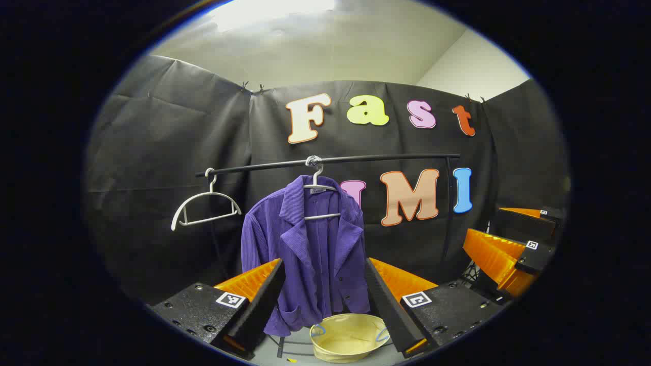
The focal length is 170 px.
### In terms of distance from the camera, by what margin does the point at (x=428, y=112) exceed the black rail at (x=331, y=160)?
306 millimeters.

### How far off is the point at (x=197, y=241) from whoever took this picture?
451 millimeters.

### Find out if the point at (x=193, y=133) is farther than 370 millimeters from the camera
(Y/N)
Y.

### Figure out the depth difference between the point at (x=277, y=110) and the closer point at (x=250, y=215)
544 millimeters.

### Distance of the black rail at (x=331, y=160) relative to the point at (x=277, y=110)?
653 millimeters.

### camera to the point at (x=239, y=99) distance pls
759 millimeters.

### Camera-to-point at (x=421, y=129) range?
750 millimeters.

